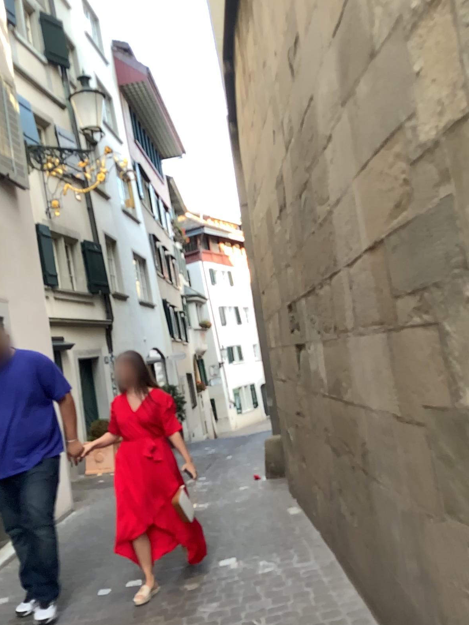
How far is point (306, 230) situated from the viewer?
3.45m

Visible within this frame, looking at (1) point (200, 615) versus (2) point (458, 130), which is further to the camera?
(1) point (200, 615)

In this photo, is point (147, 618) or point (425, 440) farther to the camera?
point (147, 618)

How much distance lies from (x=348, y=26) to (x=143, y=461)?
301cm

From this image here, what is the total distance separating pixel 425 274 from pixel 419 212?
18cm

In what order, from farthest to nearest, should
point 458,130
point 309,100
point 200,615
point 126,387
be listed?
point 126,387 → point 200,615 → point 309,100 → point 458,130

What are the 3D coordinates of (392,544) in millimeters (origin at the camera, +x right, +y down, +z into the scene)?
(605, 884, 2426)

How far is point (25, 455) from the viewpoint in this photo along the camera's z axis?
3915 mm

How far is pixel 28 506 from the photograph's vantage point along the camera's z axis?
3910 millimetres

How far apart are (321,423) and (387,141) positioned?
2.20 metres

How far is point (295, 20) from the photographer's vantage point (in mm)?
3025

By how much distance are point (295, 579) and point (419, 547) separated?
5.64ft

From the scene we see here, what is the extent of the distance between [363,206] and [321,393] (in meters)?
1.62

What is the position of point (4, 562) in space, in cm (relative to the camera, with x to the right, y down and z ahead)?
(-175, 190, 488)

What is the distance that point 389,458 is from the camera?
2367 mm

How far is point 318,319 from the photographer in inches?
135

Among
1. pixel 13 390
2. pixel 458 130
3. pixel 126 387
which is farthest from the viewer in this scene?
pixel 126 387

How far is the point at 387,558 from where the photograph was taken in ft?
8.29

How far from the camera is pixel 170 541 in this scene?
4201 millimetres

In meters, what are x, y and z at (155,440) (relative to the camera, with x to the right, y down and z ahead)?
(-0.52, 0.85, 4.20)

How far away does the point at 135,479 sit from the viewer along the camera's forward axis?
4.17 meters

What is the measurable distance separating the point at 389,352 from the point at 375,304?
0.66 feet

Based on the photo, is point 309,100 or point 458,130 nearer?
point 458,130
